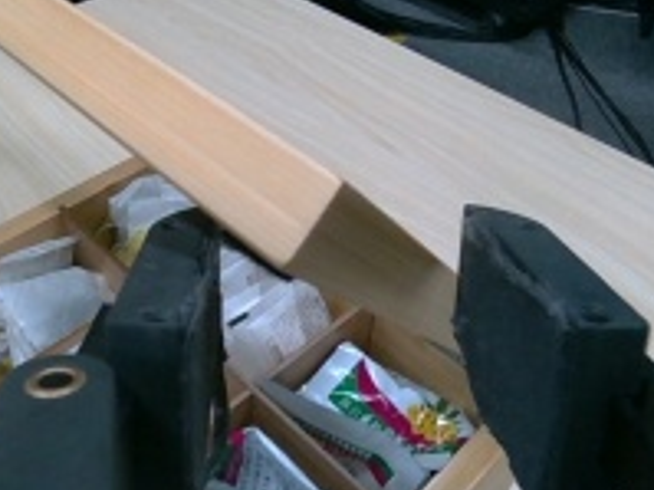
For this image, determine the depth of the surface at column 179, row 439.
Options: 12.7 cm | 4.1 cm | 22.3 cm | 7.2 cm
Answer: 7.2 cm
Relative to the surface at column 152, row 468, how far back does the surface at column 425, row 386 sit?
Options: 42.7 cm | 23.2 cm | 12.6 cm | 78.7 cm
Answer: 23.2 cm
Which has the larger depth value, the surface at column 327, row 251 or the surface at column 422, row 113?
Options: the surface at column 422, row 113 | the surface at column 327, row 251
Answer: the surface at column 422, row 113
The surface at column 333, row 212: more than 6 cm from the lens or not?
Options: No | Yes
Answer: Yes
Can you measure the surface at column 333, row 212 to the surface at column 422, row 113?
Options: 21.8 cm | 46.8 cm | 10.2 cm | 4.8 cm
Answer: 46.8 cm
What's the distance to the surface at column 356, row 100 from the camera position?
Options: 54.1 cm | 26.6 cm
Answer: 54.1 cm
